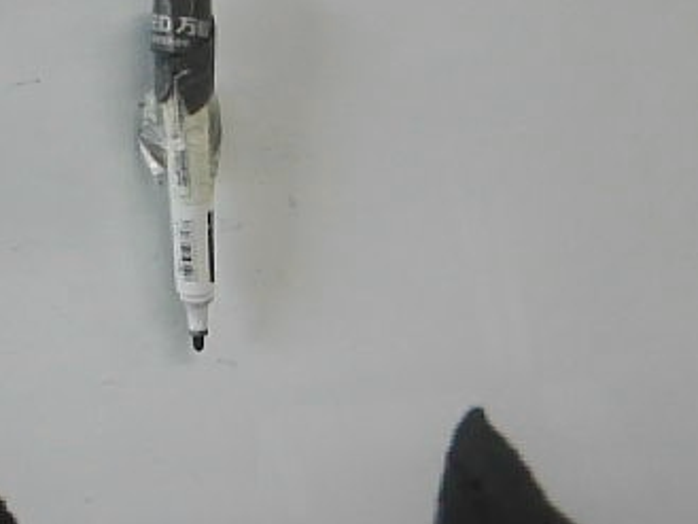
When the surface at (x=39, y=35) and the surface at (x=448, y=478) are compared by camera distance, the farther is the surface at (x=39, y=35).
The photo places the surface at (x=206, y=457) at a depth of 421 mm.
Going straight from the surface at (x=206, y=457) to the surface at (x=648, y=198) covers 200 mm.
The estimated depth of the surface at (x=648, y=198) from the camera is 414 mm.
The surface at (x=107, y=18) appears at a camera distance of 349 mm.
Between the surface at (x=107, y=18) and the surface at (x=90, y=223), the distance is 74 mm.
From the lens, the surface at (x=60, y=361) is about 393 mm away.
